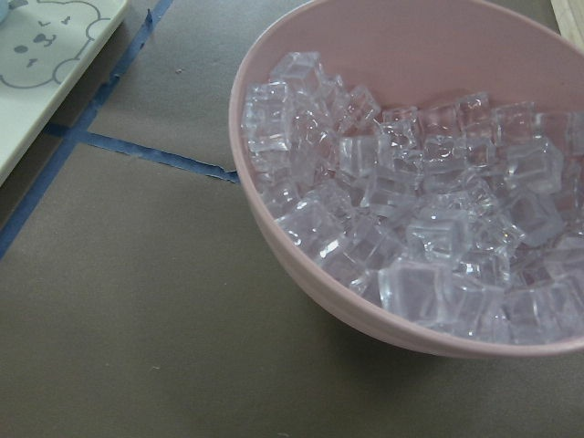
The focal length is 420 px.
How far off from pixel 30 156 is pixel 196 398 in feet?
0.61

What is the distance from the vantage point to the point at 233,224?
261mm

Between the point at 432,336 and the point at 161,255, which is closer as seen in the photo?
the point at 432,336

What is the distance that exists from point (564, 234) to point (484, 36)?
12.4 cm

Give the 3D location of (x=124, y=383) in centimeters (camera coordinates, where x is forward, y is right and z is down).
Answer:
(21.0, -8.3, 8.0)

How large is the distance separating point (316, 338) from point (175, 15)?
0.944 ft

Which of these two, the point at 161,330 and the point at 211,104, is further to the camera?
the point at 211,104

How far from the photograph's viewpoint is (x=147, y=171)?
27.4 centimetres

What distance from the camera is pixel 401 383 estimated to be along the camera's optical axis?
8.82 inches

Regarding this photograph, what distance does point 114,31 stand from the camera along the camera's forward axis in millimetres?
330

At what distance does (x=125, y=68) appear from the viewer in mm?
316

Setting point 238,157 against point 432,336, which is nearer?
point 432,336

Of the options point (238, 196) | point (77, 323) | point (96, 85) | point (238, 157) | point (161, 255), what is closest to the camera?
point (238, 157)

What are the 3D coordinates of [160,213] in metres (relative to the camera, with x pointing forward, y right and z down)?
(0.259, -0.081, -0.005)

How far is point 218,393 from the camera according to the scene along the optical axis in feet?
0.70

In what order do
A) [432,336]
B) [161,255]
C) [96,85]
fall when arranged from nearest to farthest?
[432,336] < [161,255] < [96,85]

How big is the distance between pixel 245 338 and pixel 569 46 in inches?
9.27

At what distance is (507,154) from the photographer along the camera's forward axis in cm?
23.3

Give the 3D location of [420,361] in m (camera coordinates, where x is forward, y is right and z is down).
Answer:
(0.231, 0.069, 0.076)

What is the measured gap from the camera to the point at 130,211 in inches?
10.15

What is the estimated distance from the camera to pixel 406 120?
0.817 ft

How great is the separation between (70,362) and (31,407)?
0.98 inches

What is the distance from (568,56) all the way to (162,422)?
28.4 cm
